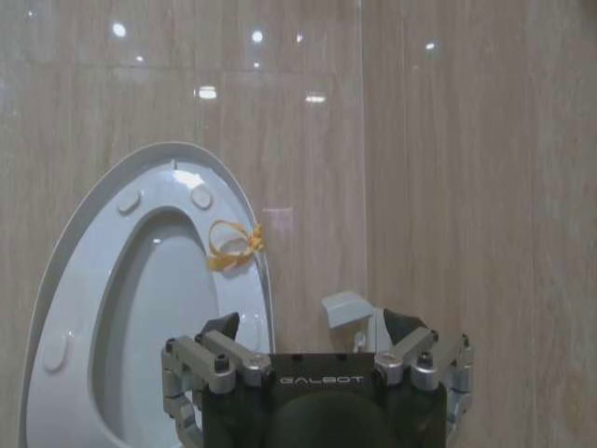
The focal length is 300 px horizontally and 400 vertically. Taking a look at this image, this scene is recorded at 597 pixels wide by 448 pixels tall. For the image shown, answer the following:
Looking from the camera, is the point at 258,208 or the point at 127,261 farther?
the point at 258,208

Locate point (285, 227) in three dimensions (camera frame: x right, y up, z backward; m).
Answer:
(-0.037, 0.004, -0.803)

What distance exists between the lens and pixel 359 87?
855 millimetres

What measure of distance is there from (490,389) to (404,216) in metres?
0.29

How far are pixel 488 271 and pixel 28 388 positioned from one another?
62.5 cm

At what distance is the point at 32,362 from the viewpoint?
0.44 meters

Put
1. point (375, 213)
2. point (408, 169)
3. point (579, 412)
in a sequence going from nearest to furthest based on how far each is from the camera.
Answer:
point (579, 412) < point (408, 169) < point (375, 213)

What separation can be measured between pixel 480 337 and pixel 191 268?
438mm

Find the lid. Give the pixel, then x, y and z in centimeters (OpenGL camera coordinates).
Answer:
(101,210), at (-33.1, 2.4, -50.7)

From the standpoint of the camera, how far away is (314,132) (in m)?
0.83

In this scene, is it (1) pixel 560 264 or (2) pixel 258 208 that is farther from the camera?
(2) pixel 258 208

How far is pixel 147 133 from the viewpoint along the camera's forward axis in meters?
0.77

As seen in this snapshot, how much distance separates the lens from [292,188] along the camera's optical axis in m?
0.81

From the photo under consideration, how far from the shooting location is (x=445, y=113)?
1.543 ft

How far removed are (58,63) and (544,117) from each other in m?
0.98

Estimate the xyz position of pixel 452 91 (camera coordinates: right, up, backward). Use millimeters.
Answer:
(229, 154, -452)

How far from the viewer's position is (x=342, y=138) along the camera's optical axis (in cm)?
84.1

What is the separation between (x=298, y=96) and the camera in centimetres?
83.2
